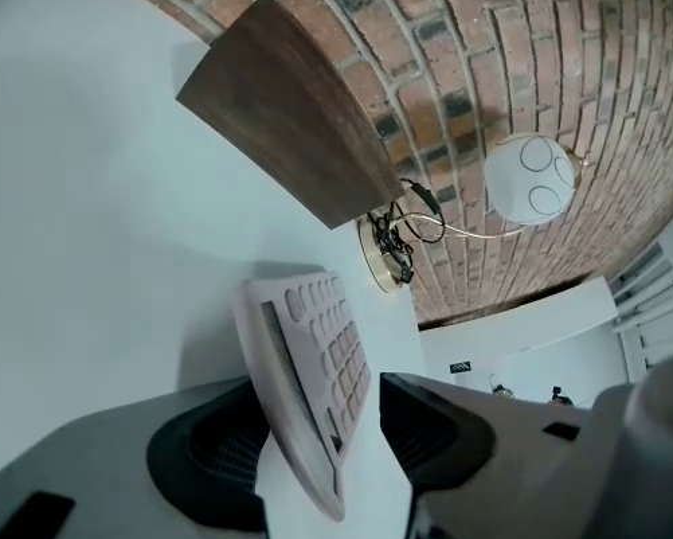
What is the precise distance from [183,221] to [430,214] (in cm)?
46.9

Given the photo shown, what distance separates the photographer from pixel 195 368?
0.081 meters

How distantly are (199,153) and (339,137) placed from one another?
4.21 inches

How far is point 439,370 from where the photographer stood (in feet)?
3.671

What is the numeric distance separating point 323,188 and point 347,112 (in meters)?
0.077

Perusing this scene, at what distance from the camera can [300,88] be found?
11.3cm

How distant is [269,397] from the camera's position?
0.069 metres

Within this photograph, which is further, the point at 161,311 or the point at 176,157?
the point at 176,157

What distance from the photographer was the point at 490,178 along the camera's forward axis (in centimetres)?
24.6

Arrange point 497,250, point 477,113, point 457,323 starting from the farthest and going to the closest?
point 457,323 > point 497,250 > point 477,113

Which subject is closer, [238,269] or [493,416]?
[493,416]

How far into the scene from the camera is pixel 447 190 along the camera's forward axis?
0.383 meters

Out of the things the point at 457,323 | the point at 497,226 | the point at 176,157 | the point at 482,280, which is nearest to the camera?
the point at 176,157

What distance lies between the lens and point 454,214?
17.56 inches

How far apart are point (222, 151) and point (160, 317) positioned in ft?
0.425

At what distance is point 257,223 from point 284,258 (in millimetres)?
35

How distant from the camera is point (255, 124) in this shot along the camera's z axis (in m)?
0.132

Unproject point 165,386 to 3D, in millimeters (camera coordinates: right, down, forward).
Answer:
(-77, 53, 66)

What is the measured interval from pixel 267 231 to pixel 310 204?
7.5cm

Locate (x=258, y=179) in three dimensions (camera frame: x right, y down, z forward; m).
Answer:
(-0.067, -0.079, 0.161)

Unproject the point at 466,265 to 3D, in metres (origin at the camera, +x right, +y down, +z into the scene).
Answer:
(0.466, -0.017, 0.662)

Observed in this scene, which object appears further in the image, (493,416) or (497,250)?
(497,250)

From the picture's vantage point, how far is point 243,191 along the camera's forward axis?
0.470ft
